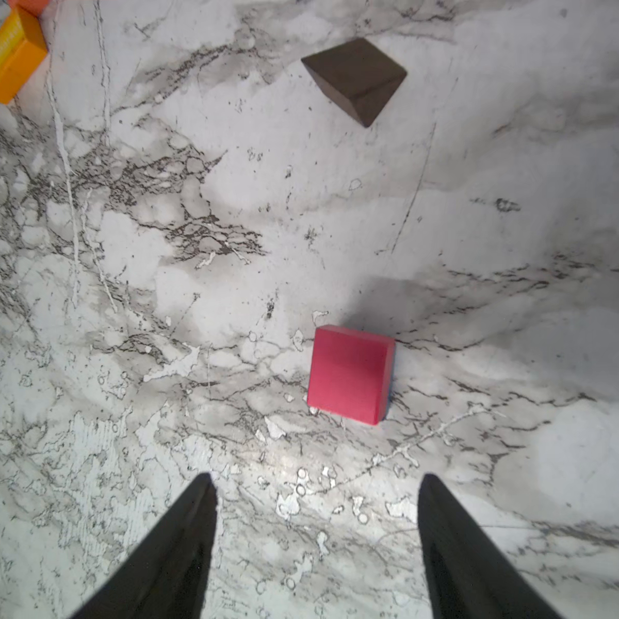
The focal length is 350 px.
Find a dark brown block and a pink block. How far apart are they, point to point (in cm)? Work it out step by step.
Dark brown block: at (354, 71), depth ≈ 14.3 cm
Pink block: at (351, 355), depth ≈ 13.2 cm
Offset in the image plane ≈ 10.8 cm
Depth offset = 14.3 - 13.2 = 1.1 cm
Distance = √(offset in the image plane² + depth offset²) = √(10.8² + 1.1²) = 10.9 cm
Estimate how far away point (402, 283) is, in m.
0.154
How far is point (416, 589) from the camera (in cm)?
15.5
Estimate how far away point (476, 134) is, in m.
0.142
